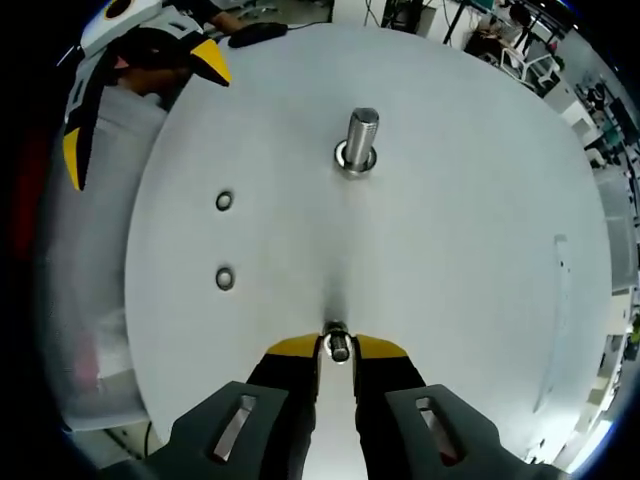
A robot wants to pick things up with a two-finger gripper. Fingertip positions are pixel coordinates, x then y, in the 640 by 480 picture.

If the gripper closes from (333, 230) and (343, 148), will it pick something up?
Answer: No

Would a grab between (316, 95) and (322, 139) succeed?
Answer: No

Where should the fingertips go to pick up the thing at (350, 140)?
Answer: [[324, 134], [393, 157]]

